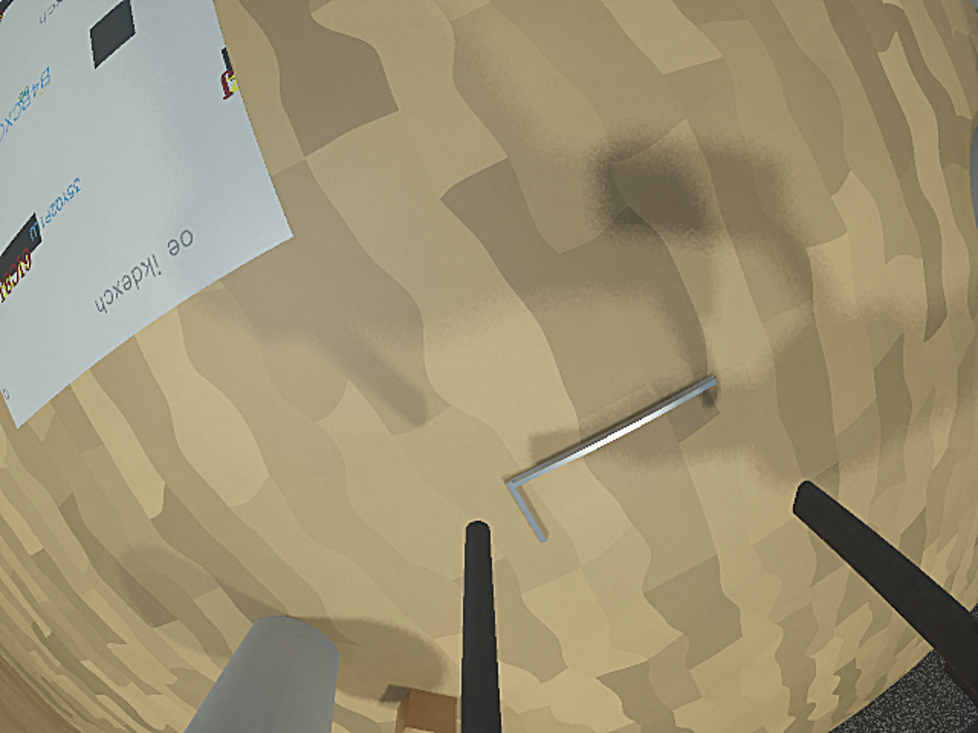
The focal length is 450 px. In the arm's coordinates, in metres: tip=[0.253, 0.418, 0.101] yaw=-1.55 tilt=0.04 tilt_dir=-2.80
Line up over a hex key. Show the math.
Hex key: at (589, 448)
Where the gripper would land: (611, 445)
Gap right in the image ~ -0.010 m
Gap up in the image ~ 0.001 m
Image right, in the arm's axes = (cos(yaw), sin(yaw)) = (cos(-1.55), sin(-1.55)) = (0.021, -1.000)
Image up, in the arm's axes = (-sin(yaw), cos(yaw)) = (1.000, 0.021)
Move = gap right * image right + gap up * image up = -0.010 * (0.021, -1.000) + 0.001 * (1.000, 0.021) = (0.001, 0.010) m
Goal = tip + move = (0.253, 0.418) + (0.001, 0.010) = (0.254, 0.428) m
Length of the move = sqrt(0.001**2 + 0.010**2) = 0.010 m
Lined up before moving (within 0.02 m)? 0.010 < 0.02, so yes
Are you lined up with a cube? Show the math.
Cube: at (427, 713)
Where the gripper would land: (611, 445)
Gap right in the image ~ -0.082 m
Gap up in the image ~ -0.149 m
Image right, in the arm's axes = (cos(yaw), sin(yaw)) = (cos(-1.55), sin(-1.55)) = (0.021, -1.000)
Image up, in the arm's axes = (-sin(yaw), cos(yaw)) = (1.000, 0.021)
Move = gap right * image right + gap up * image up = -0.082 * (0.021, -1.000) + (-0.149) * (1.000, 0.021) = (-0.151, 0.079) m
Goal = tip + move = (0.253, 0.418) + (-0.151, 0.079) = (0.102, 0.497) m
Length of the move = sqrt((-0.151)**2 + 0.079**2) = 0.170 m
Lined up (within 0.02 m)? 0.170 >= 0.02, so no
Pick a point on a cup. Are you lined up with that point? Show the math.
Cup: at (274, 683)
Where the gripper would land: (611, 445)
Gap right in the image ~ -0.138 m
Gap up in the image ~ -0.088 m
Image right, in the arm's axes = (cos(yaw), sin(yaw)) = (cos(-1.55), sin(-1.55)) = (0.021, -1.000)
Image up, in the arm's axes = (-sin(yaw), cos(yaw)) = (1.000, 0.021)
Move = gap right * image right + gap up * image up = -0.138 * (0.021, -1.000) + (-0.088) * (1.000, 0.021) = (-0.091, 0.136) m
Goal = tip + move = (0.253, 0.418) + (-0.091, 0.136) = (0.162, 0.554) m
Length of the move = sqrt((-0.091)**2 + 0.136**2) = 0.164 m
Lined up (within 0.02 m)? 0.164 >= 0.02, so no
